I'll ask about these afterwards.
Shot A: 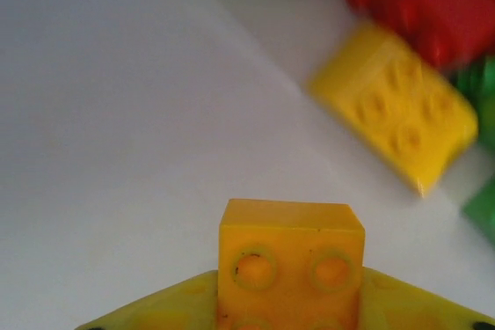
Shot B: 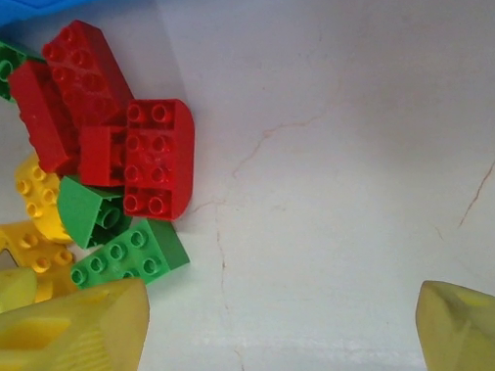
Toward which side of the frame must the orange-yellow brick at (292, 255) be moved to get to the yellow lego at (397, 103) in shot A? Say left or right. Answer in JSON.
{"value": "right"}
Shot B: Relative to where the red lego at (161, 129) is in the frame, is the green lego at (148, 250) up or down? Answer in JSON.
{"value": "down"}
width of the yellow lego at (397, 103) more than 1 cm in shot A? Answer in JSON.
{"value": true}
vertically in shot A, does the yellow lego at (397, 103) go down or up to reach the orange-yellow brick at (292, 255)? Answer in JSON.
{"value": "down"}
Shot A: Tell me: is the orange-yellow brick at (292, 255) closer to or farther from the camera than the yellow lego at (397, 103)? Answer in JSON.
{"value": "closer"}
